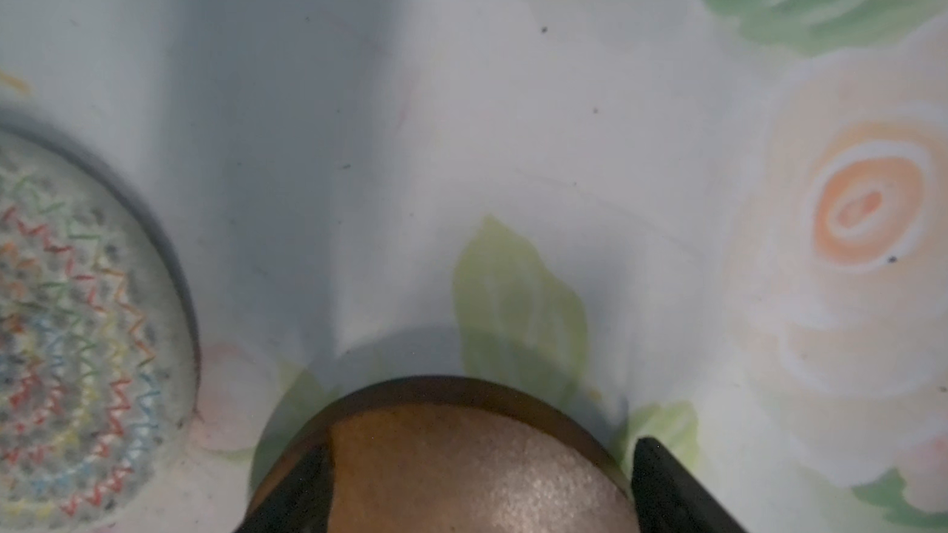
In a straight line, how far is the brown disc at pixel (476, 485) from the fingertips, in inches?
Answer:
0.3 in
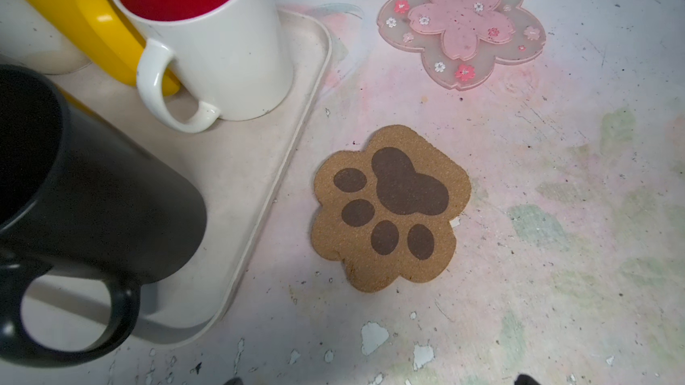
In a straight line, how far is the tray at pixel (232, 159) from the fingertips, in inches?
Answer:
7.6 in
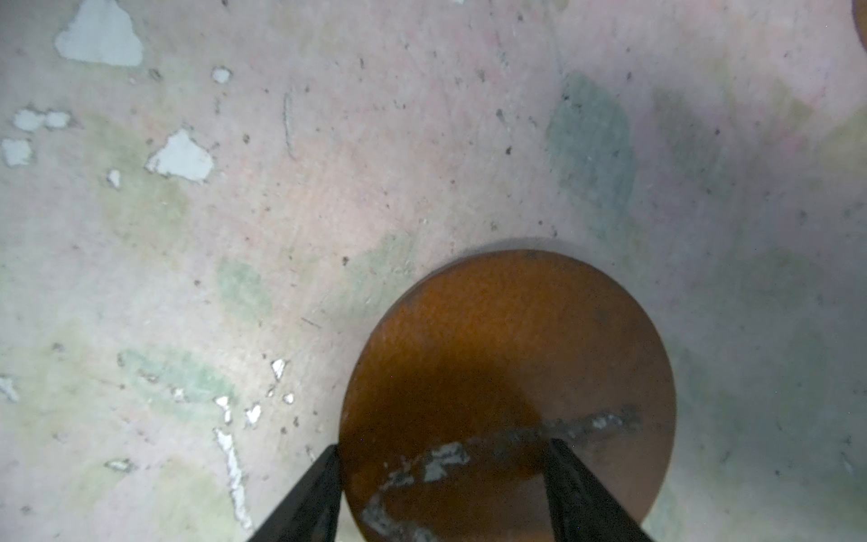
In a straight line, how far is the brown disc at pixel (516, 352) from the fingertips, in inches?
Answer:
1.5 in
